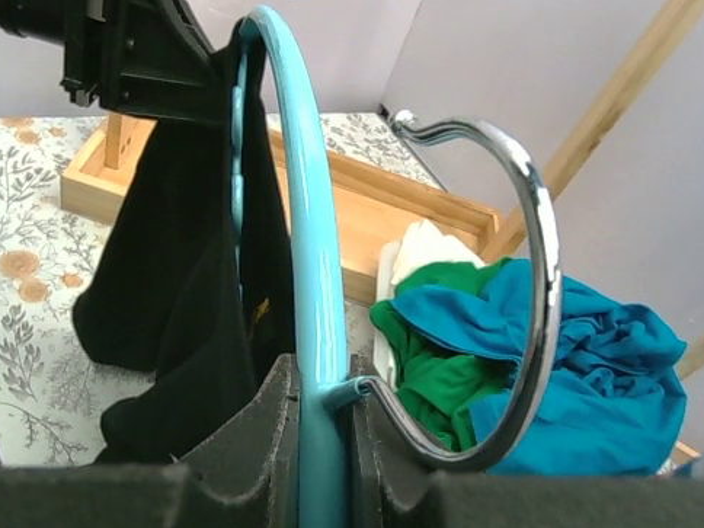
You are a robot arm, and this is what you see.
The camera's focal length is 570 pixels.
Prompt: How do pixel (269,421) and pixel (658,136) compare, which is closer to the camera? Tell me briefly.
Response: That would be pixel (269,421).

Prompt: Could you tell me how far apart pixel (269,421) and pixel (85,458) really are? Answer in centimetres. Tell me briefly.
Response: 46.0cm or so.

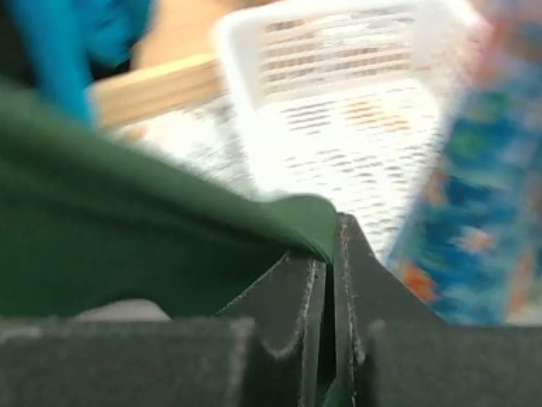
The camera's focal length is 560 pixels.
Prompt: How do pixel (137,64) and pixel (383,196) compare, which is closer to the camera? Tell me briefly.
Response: That would be pixel (383,196).

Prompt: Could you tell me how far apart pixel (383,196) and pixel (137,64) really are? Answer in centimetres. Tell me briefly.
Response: 32.2cm or so.

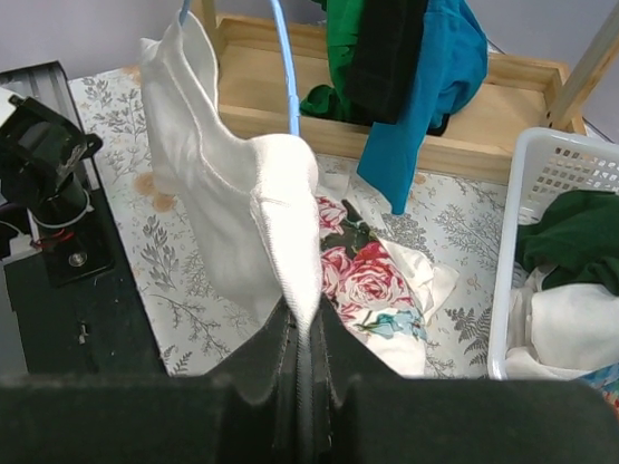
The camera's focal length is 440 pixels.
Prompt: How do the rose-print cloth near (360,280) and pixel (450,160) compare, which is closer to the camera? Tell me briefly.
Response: That would be the rose-print cloth near (360,280).

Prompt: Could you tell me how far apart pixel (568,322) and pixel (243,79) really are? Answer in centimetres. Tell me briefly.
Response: 56.0cm or so.

